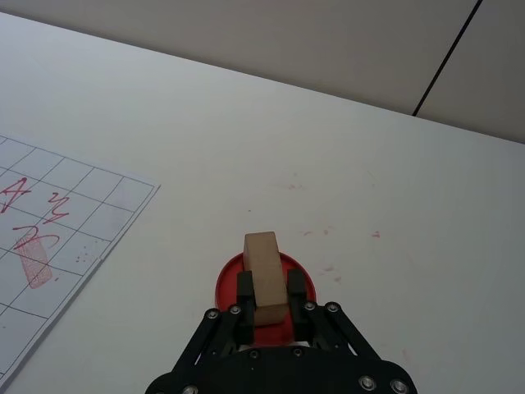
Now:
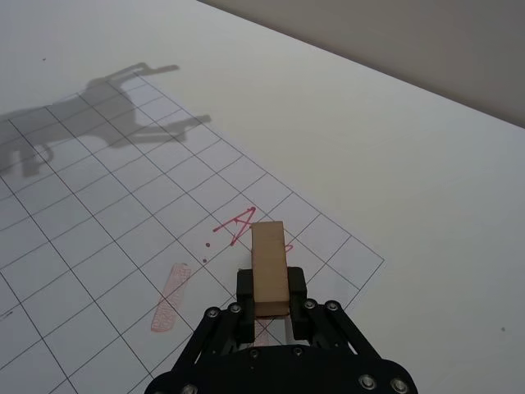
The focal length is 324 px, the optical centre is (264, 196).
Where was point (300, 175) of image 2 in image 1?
[71, 142]
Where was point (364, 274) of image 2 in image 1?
[138, 202]
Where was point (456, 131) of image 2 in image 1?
[209, 86]
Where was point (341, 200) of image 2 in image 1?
[112, 153]
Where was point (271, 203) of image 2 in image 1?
[43, 170]
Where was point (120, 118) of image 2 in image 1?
out of view
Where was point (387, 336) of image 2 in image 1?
[162, 240]
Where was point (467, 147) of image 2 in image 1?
[218, 95]
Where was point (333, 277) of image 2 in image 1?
[110, 211]
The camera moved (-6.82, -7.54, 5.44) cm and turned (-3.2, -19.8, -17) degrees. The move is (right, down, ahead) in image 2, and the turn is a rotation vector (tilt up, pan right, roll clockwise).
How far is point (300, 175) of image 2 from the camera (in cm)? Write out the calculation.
Same point in image 1: (71, 142)
Lens distortion: small
With the camera's turn undone = (71, 142) rotated by (3.2, 19.8, 17) degrees = (221, 98)
Shift in x = 221 - 300 = -79 px
Pixels from centre = 221 - 264 = -43 px
Depth = (focal length · move right - pixels from centre · move ahead) / shift = (324 · (-6.82) - (-43) · 5.44) / (-79) = (-2209.68 - (-233.92)) / (-79) = -1975.76 / (-79) = 25.0 cm
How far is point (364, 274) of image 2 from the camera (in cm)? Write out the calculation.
Same point in image 1: (138, 202)
Lens distortion: small
With the camera's turn undone = (138, 202) rotated by (3.2, 19.8, 17) degrees = (260, 165)
Shift in y = 165 - 274 = -109 px
Pixels from centre = 165 - 196 = -31 px
Depth = (focal length · move down - pixels from centre · move ahead) / shift = (324 · (-7.54) - (-31) · 5.44) / (-109) = (-2442.96 - (-168.64)) / (-109) = -2274.32 / (-109) = 20.9 cm
